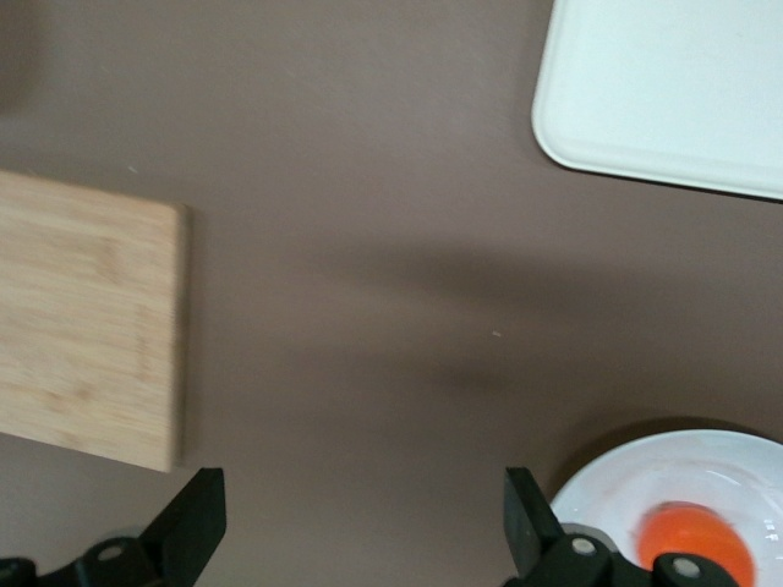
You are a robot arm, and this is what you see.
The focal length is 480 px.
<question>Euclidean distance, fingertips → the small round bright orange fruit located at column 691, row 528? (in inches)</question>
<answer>Around 12.8 inches.</answer>
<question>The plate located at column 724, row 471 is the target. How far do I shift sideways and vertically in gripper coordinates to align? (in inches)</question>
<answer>Right: 10.2 inches, then down: 3.3 inches.</answer>
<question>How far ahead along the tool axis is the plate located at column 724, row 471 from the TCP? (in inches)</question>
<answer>Around 7.2 inches.</answer>
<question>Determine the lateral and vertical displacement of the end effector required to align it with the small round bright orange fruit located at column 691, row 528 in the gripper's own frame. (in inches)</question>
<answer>Right: 9.3 inches, then down: 5.1 inches.</answer>
